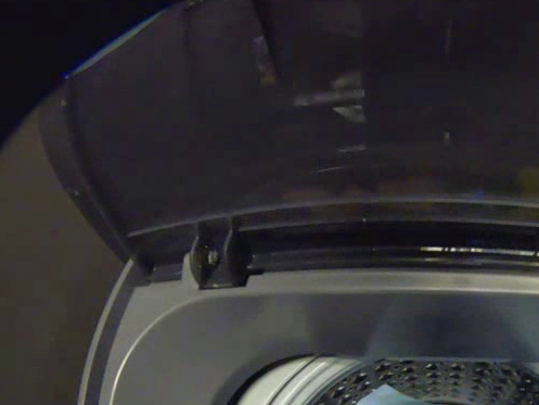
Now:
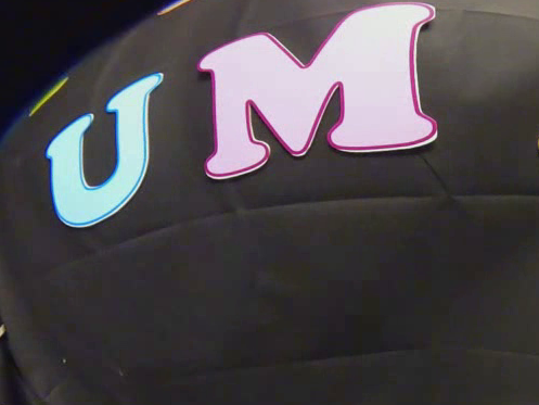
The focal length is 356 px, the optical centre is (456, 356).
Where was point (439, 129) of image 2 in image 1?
out of view
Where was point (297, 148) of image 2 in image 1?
out of view
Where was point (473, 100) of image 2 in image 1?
out of view
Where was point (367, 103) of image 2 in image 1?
out of view
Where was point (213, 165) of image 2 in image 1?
out of view
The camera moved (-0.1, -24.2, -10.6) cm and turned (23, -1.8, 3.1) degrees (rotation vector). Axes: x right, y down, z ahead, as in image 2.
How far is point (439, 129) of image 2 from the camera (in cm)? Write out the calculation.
Same point in image 1: out of view, so can't triangulate
Estimated depth ≈ 39.6 cm
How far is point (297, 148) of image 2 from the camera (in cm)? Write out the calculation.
Same point in image 1: out of view, so can't triangulate
Estimated depth ≈ 38.2 cm
